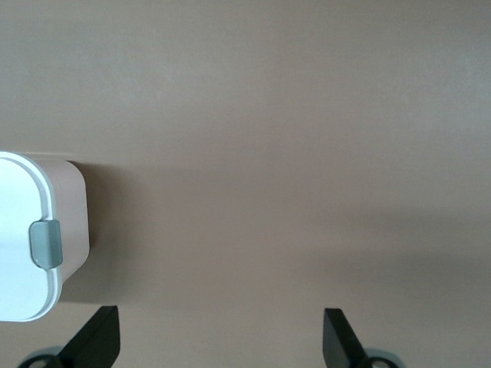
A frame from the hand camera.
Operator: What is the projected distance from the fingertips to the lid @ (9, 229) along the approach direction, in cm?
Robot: 28.6
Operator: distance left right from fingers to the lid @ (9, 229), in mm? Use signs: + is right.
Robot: -297
